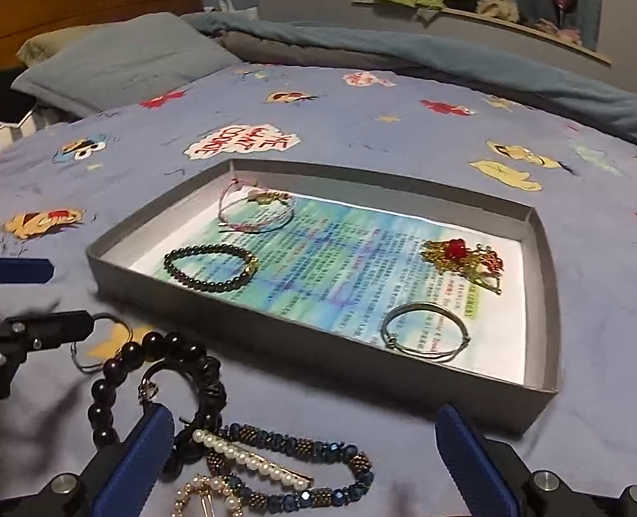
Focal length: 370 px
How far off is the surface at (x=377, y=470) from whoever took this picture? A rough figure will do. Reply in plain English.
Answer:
Depth: 14 centimetres.
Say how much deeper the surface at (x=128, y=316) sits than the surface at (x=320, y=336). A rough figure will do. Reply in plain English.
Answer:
I'd say 6 centimetres.
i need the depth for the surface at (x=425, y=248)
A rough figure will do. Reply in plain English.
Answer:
Looks like 27 centimetres.
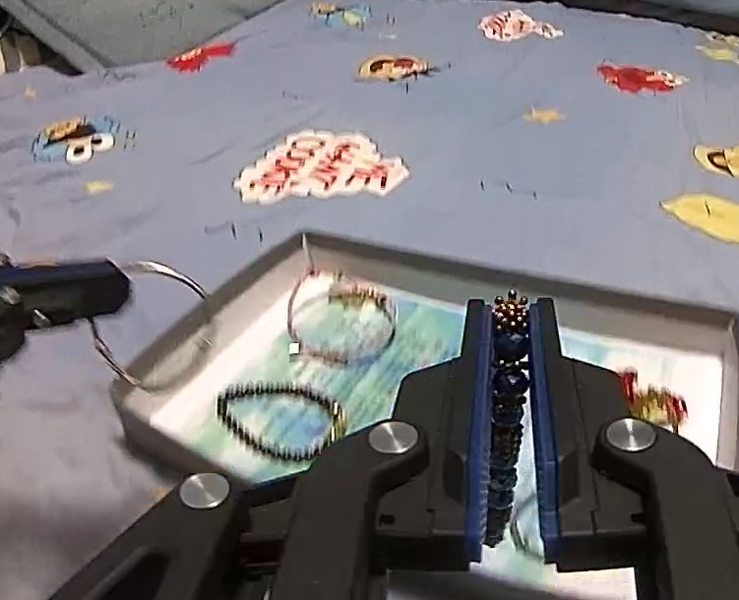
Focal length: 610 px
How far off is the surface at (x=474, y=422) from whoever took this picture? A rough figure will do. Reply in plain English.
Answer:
Depth: 9 centimetres.
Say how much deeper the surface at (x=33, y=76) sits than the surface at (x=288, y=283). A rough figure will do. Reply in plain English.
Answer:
I'd say 37 centimetres.
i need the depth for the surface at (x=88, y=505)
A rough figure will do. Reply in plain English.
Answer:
Looks like 28 centimetres.
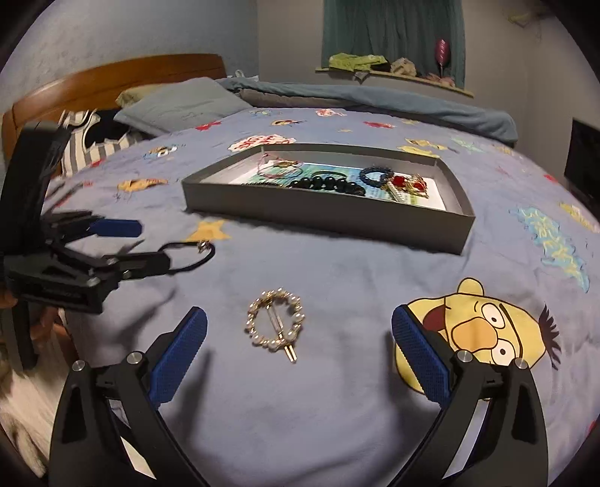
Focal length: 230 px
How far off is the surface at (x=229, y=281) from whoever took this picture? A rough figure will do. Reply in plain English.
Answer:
Depth: 17 centimetres.
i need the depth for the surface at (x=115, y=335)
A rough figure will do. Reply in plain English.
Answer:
Looks like 13 centimetres.
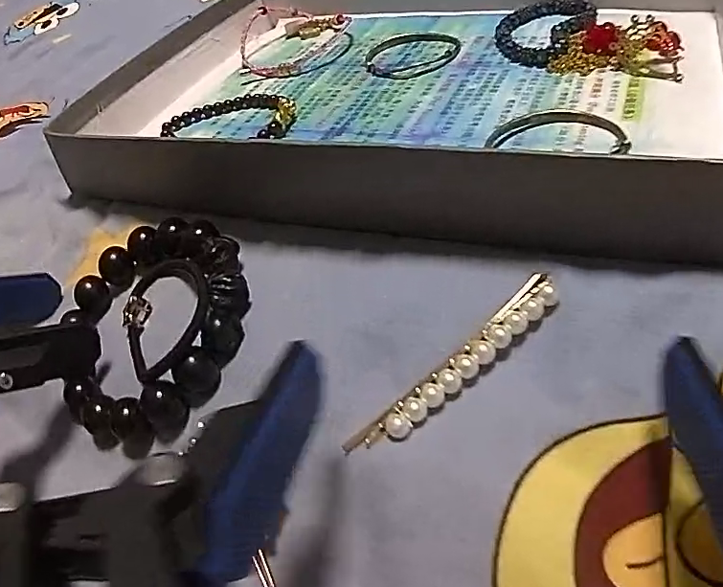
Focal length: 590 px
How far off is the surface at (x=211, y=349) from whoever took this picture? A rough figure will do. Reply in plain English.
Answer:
Depth: 17 centimetres.
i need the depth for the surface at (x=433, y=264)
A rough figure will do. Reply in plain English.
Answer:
Looks like 17 centimetres.
